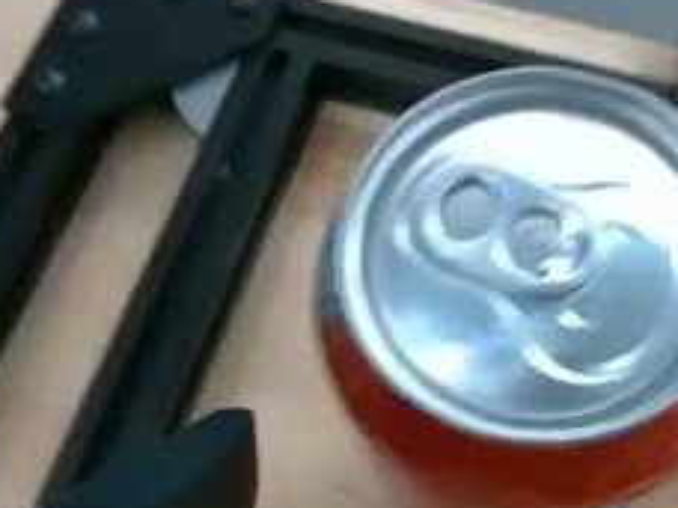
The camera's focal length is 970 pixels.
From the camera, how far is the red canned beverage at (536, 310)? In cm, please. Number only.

12.4

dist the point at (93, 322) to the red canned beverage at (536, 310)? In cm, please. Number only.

16.9

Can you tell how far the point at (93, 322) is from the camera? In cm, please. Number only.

26.6

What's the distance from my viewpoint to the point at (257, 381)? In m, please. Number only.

0.255

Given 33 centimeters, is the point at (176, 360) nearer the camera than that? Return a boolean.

true

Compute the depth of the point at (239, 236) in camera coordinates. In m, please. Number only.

0.255

